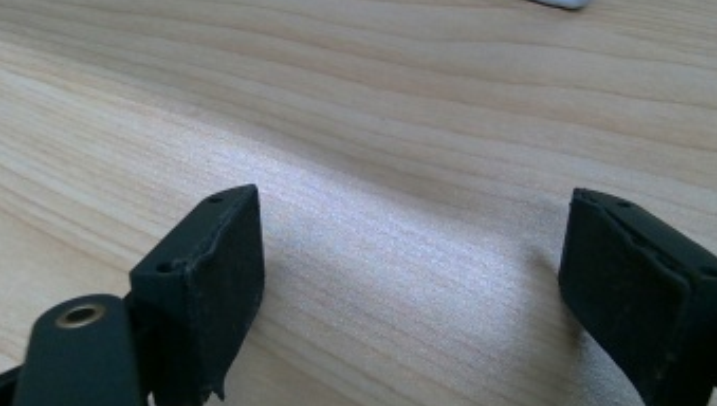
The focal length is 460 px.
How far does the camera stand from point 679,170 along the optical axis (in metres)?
0.118

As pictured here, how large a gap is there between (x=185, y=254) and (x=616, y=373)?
9.0 centimetres

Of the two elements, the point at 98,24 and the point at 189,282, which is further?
the point at 98,24

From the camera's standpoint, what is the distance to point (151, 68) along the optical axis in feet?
0.456

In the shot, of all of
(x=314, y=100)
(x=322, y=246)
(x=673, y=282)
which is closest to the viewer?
(x=673, y=282)

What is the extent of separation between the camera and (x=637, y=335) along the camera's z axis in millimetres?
70

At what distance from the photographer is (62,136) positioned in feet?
0.421

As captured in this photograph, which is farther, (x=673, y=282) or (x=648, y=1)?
(x=648, y=1)

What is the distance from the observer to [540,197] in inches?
4.55

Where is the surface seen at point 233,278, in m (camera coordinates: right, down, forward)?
(-0.021, 0.013, 0.078)

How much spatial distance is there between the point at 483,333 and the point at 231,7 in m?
0.126

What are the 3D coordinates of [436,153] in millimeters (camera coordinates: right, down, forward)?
(21, -13, 122)

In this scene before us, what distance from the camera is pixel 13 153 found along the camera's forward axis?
12.6 centimetres

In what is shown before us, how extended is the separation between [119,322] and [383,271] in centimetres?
5.9

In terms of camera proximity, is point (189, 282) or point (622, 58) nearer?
point (189, 282)

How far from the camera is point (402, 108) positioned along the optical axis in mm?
130

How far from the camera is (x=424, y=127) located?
0.415ft

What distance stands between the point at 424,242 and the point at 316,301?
0.029m

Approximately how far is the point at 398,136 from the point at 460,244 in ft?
0.114

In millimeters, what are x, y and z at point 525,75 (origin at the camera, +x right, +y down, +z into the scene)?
(50, -38, 135)

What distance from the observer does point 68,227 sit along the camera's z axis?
0.378ft

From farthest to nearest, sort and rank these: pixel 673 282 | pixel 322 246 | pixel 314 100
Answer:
pixel 314 100
pixel 322 246
pixel 673 282
